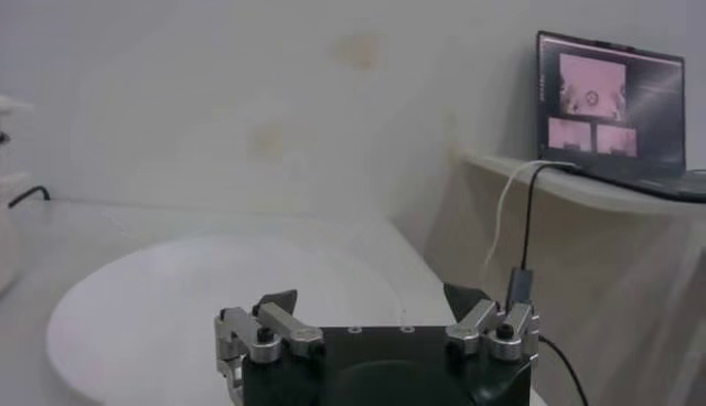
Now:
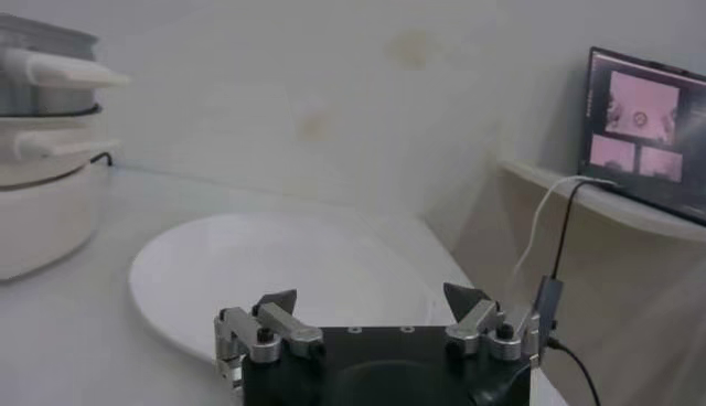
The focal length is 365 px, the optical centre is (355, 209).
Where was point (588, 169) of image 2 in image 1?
[548, 152]
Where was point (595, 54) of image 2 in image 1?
[542, 38]
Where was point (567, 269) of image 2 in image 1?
[540, 255]
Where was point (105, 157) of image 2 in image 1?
[39, 191]
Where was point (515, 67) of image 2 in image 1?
[465, 58]
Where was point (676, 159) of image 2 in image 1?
[631, 134]
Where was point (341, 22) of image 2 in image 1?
[281, 26]
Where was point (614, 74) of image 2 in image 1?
[562, 56]
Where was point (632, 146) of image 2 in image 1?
[587, 125]
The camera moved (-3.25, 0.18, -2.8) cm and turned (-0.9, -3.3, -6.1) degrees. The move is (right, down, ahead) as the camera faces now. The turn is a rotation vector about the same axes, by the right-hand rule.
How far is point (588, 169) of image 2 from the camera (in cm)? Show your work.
Match in image 1: (548, 152)
Lens distortion: small
With the camera's turn undone = (548, 152) rotated by (0.9, 3.3, 6.1) degrees = (582, 167)
Parallax in x = 582 - 588 = -6 px, too small to triangulate
Depth ≈ 68.7 cm
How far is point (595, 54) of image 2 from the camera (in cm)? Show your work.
Match in image 1: (542, 38)
Lens distortion: small
With the camera's turn undone = (542, 38) rotated by (0.9, 3.3, 6.1) degrees = (589, 48)
Parallax in x = 589 - 595 = -6 px, too small to triangulate
Depth ≈ 71.5 cm
